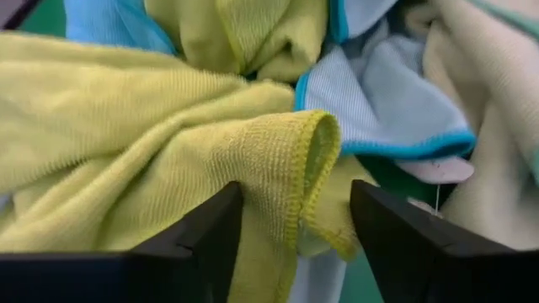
the yellow towel at (242, 37) distance (gripper tips) (cm)	11.5
the blue towel at (107, 22) offset from the jaw tips along pointing direction (cm)	13.1
the blue towel at (107, 22) offset left or right of the fingertips (cm; use signs: + is right)	-13.4
